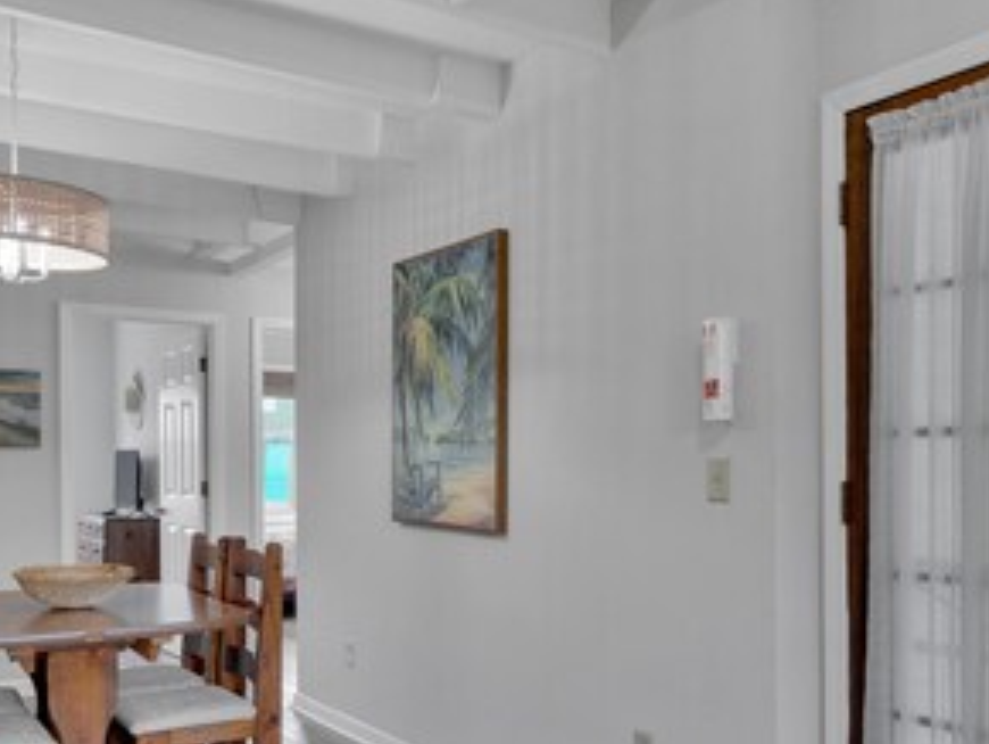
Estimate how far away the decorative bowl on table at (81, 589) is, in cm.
312.9
